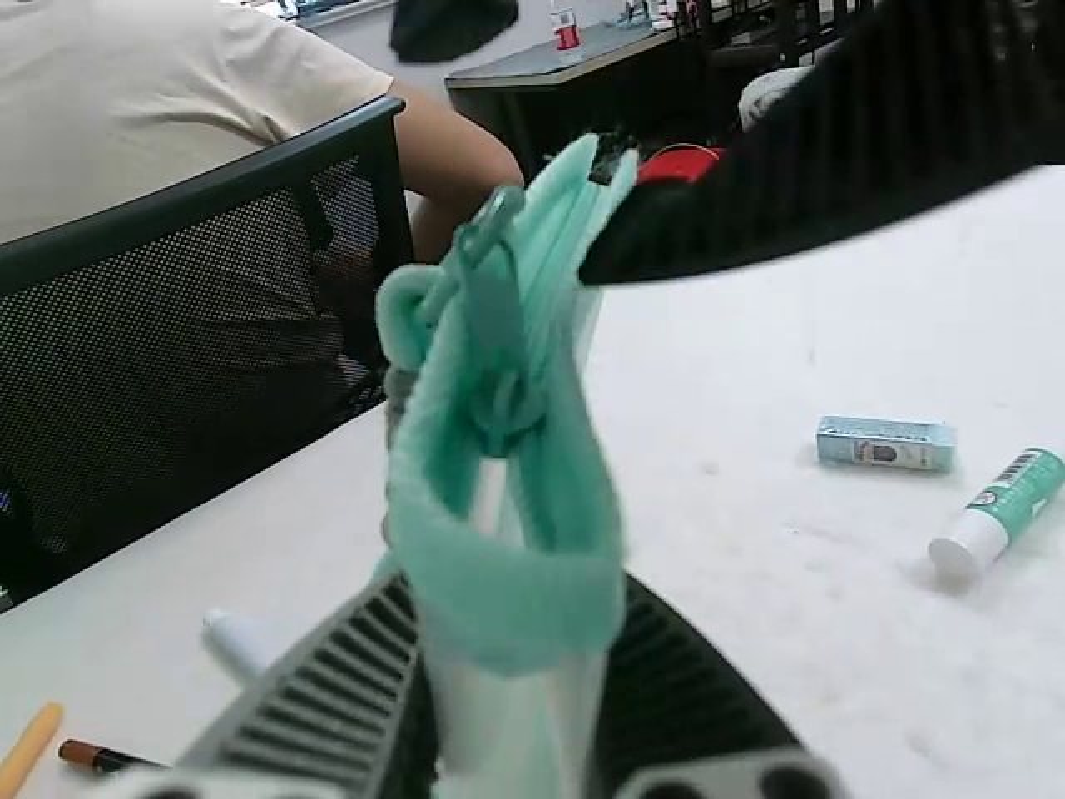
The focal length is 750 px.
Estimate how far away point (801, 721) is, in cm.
25.3
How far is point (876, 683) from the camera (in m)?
0.256
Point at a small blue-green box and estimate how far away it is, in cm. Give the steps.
Location: (904, 445)
Opposite edges: (884, 465), (888, 422)
Span in pixels = sqrt((888 - 884)^2 + (465 - 422)^2) = 43 px
Actual span ≈ 1.9 cm
Depth = focal length * actual span / span in pixels = 750 * 1.9 / 43 = 33.1 cm
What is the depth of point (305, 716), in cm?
9.2
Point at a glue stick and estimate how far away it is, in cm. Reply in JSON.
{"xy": [1004, 508], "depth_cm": 29.0}
